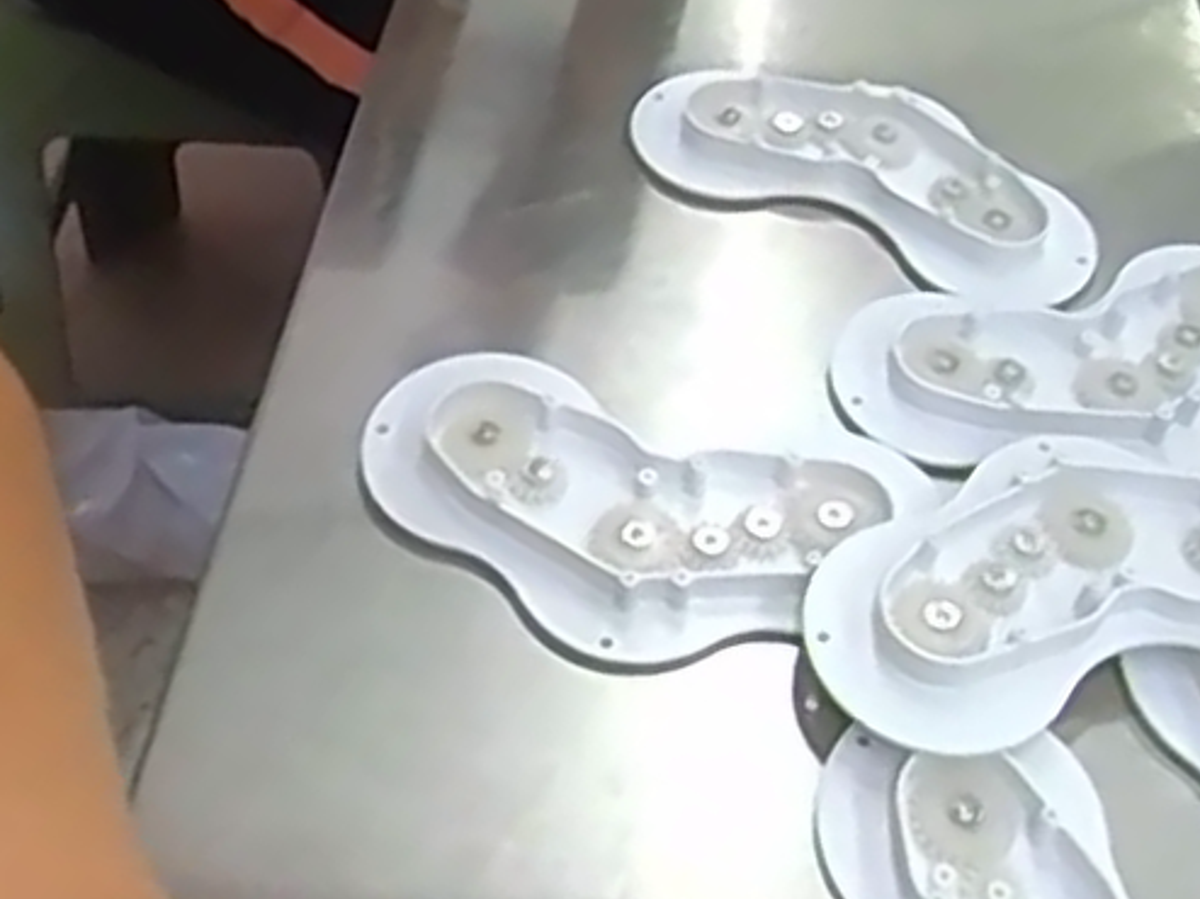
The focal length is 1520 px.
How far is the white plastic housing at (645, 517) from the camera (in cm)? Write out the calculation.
Endpoints: (405, 377), (923, 506)
Real size ≈ 13.6 cm
Size in the image = sqrt((923 - 405)^2 + (506 - 377)^2) = 534 px
Distance = focal length * real size / size in the image = 1520 * 13.6 / 534 = 38.7 cm
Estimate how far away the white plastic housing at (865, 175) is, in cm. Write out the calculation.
Endpoints: (641, 97), (1097, 264)
Real size ≈ 15.7 cm
Size in the image = sqrt((1097 - 641)^2 + (264 - 97)^2) = 486 px
Distance = focal length * real size / size in the image = 1520 * 15.7 / 486 = 49.1 cm
